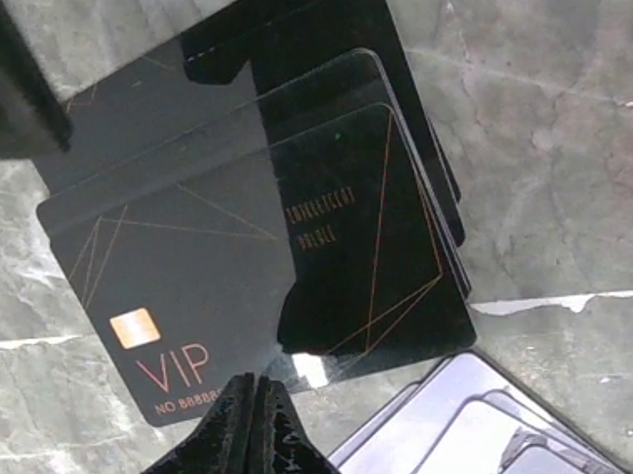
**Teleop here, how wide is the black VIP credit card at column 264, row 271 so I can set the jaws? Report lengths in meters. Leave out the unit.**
0.053

